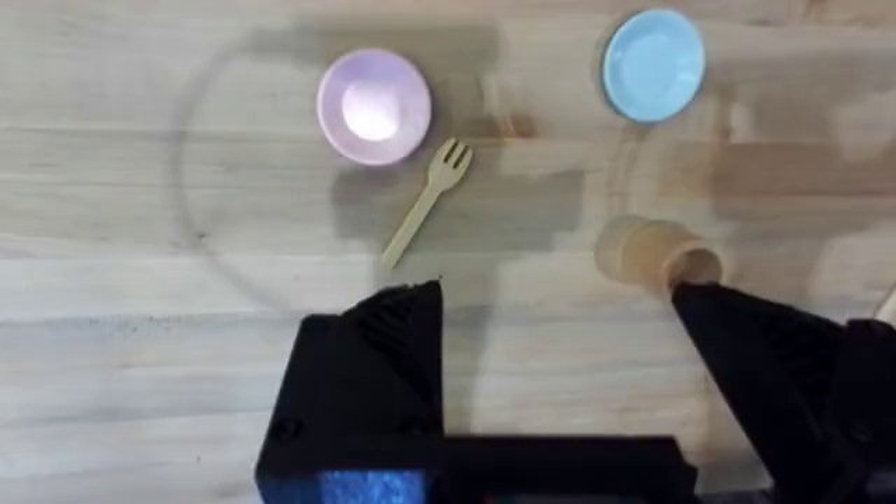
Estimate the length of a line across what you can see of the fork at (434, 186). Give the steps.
Physical size: about 11.2 cm
Endpoints: (384, 262), (465, 141)
Size in the image = sqrt((465 - 384)^2 + (262 - 141)^2) = 146 px
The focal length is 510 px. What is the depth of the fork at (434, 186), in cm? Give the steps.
Distance = focal length * physical size / size in the image = 510 * 11.2 / 146 = 39.1 cm
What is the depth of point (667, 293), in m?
0.379
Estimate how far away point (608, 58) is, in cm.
37.3
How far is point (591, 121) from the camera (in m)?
0.395
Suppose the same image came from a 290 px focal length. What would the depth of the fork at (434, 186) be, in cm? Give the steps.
Distance = focal length * physical size / size in the image = 290 * 11.2 / 146 = 22.2 cm
